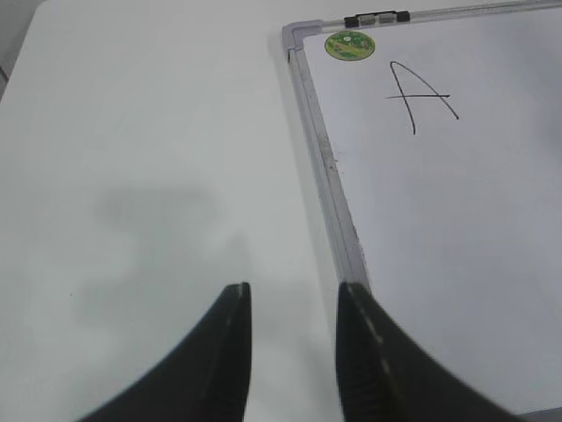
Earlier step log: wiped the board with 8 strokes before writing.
If I'm looking through this camera, how far away is point (x=265, y=111)?
50.8cm.
Is the board seen at (x=445, y=210) nearer the camera than point (x=224, y=17), or is it the reverse?
The board seen at (x=445, y=210).
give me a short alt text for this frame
Gripper over a table with a whiteboard
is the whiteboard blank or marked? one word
Marked
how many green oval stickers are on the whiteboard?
There is one green oval sticker.
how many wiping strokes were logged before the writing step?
8 wiping strokes were logged.
